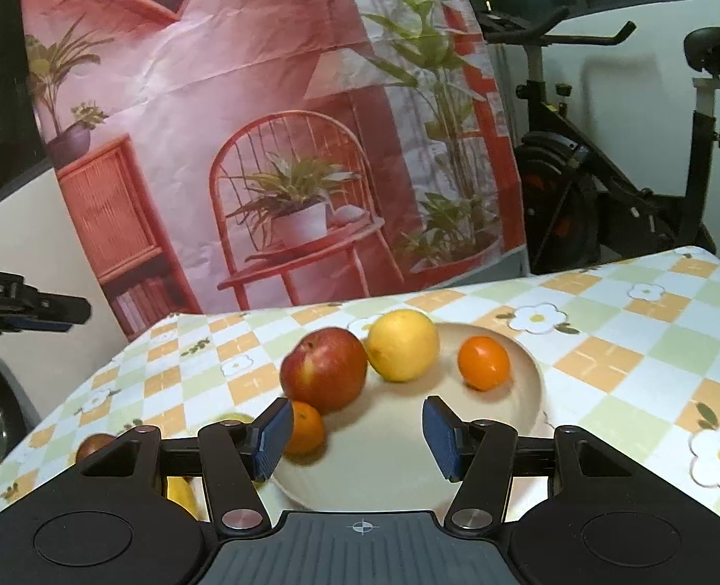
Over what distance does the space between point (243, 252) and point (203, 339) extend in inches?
16.64

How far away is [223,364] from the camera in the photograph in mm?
437

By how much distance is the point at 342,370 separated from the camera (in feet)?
0.88

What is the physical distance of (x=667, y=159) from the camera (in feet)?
2.95

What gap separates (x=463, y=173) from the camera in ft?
3.55

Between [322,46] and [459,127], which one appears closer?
[322,46]

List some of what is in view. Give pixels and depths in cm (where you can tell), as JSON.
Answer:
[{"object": "yellow lemon", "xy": [402, 345], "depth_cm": 27.7}, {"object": "cream plate", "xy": [530, 374], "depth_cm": 23.5}, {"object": "dark red apple", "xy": [94, 445]}, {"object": "smaller orange", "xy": [306, 426], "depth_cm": 24.7}]

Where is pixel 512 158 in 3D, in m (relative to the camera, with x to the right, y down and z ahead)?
(0.482, -0.431, 1.123)

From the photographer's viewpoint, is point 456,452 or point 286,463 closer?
point 456,452

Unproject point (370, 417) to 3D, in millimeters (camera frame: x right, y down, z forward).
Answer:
(8, 91, 274)

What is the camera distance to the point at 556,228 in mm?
1192

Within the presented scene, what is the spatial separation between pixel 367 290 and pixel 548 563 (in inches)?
40.24

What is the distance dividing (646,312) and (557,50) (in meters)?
1.33

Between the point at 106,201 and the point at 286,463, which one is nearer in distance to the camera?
the point at 286,463

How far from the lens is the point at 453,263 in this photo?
3.768 feet

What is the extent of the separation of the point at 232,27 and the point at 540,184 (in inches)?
40.40

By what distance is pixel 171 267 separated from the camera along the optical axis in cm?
84.6

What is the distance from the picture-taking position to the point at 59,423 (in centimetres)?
40.1
